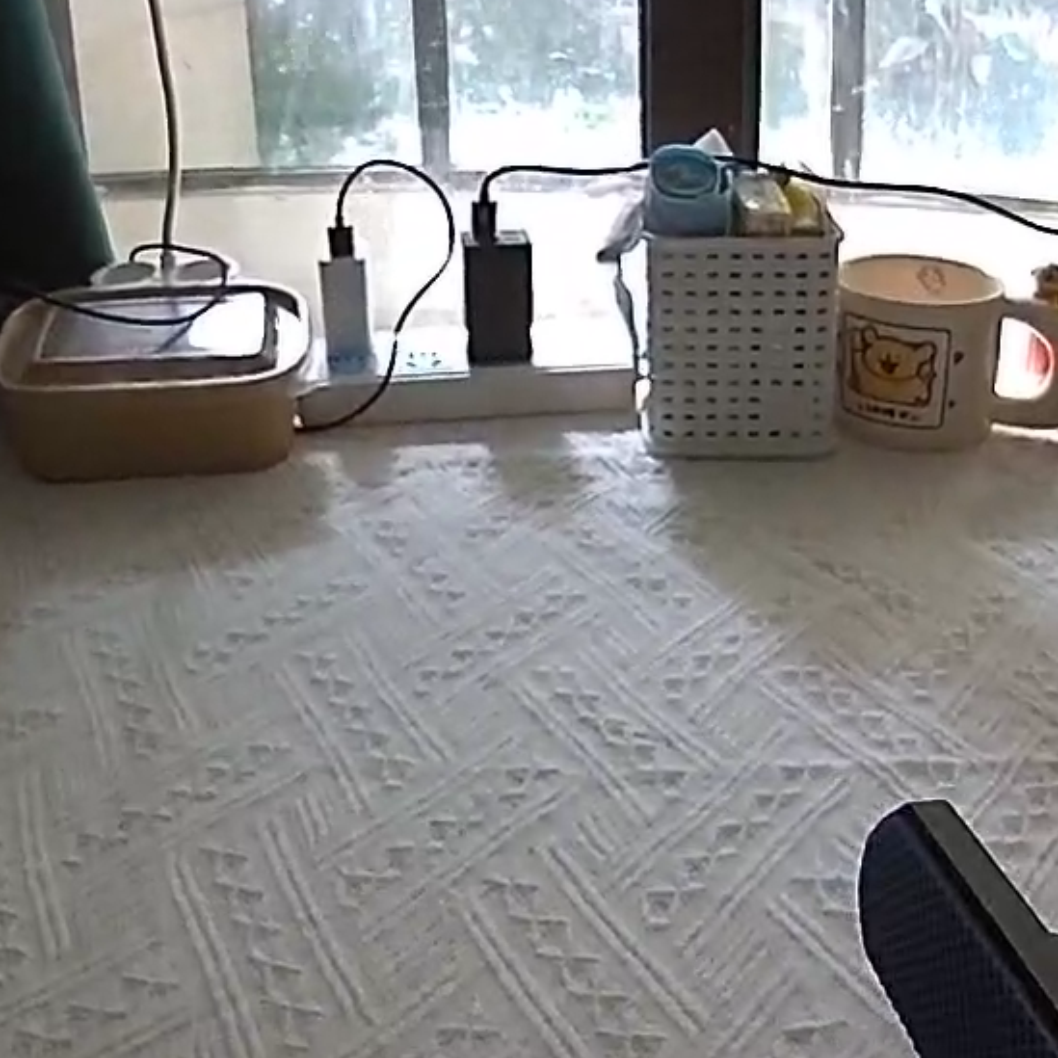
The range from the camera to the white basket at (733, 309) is 21.5in.
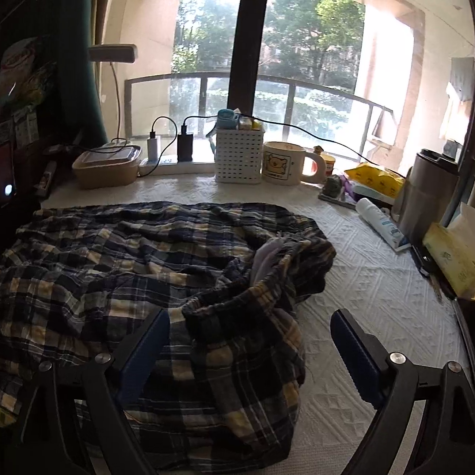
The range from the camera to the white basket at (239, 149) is 16.0in.
